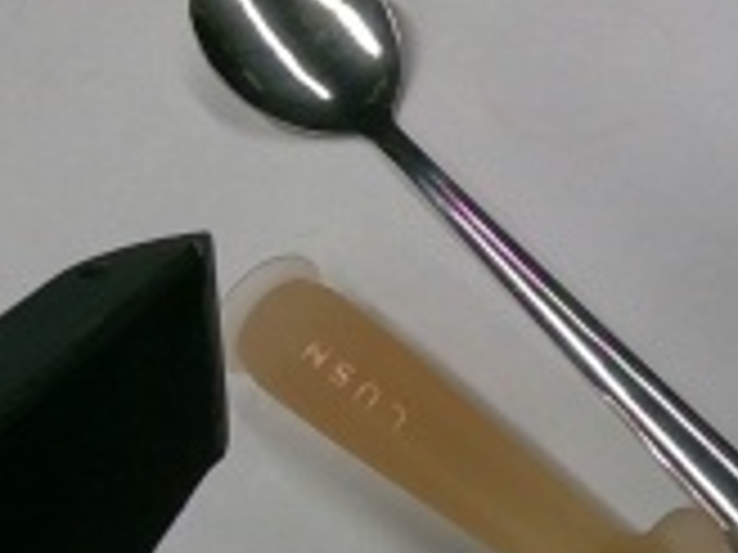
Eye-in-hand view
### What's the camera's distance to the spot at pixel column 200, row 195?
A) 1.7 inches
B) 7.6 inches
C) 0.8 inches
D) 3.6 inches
B)

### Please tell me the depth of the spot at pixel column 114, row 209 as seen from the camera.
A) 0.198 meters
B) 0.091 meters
A)

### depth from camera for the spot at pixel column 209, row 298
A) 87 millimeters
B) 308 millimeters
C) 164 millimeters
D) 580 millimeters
A)

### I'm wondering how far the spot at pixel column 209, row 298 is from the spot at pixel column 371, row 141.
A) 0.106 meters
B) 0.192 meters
A)

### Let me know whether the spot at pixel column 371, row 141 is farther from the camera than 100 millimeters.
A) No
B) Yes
B)

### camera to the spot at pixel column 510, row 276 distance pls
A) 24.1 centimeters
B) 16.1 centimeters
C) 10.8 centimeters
B)

